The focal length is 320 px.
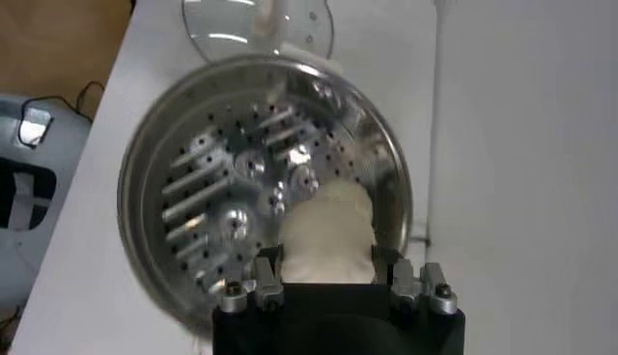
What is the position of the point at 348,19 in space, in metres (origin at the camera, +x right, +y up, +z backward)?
(0.074, 0.329, -0.652)

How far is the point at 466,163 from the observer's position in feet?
1.835

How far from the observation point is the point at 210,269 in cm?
34.3

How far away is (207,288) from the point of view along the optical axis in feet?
1.105

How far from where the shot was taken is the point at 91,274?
17.07 inches

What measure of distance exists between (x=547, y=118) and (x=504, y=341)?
0.308 metres

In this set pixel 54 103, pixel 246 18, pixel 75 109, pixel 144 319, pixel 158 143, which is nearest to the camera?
pixel 158 143

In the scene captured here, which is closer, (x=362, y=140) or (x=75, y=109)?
(x=362, y=140)

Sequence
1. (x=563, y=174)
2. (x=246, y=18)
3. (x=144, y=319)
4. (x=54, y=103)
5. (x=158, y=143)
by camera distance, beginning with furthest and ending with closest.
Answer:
(x=54, y=103), (x=246, y=18), (x=144, y=319), (x=563, y=174), (x=158, y=143)

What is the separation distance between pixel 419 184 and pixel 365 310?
514 millimetres

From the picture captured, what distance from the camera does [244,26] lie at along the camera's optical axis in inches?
22.75

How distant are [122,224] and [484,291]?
0.477m

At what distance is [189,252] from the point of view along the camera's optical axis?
34.1 cm

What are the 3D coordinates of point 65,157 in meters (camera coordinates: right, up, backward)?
(-0.693, 0.059, -0.877)

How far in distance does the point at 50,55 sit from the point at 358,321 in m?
1.485

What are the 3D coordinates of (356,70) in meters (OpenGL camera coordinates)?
(0.089, 0.216, -0.633)

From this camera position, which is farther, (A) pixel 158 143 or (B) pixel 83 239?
(B) pixel 83 239

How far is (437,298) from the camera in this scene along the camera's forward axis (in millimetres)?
148

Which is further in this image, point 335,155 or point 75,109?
point 75,109

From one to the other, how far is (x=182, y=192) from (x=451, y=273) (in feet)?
1.469

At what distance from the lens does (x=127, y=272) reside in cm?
44.7

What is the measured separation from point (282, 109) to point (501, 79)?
0.383 m

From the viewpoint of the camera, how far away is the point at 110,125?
483mm
